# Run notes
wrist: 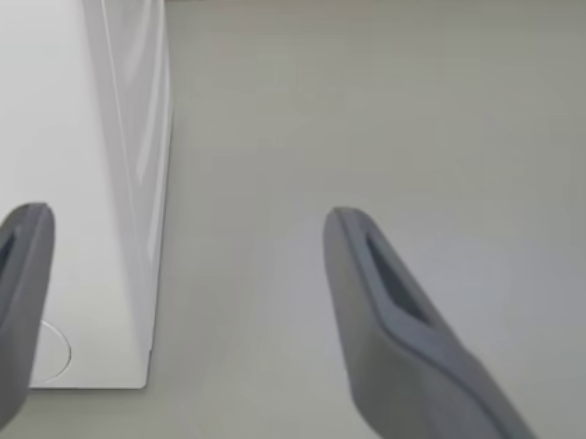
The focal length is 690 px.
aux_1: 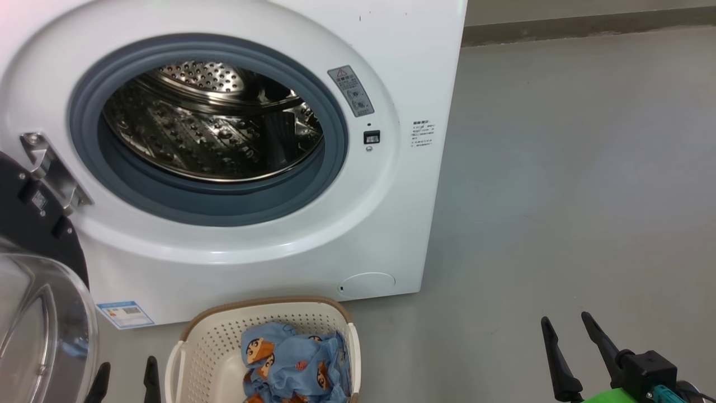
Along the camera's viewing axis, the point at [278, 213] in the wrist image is 29.0 in out.
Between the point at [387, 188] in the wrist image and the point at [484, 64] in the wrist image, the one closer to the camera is the point at [387, 188] in the wrist image.
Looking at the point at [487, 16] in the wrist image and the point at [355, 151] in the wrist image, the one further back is the point at [487, 16] in the wrist image.
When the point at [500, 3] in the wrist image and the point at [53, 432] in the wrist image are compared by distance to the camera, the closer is the point at [53, 432] in the wrist image.
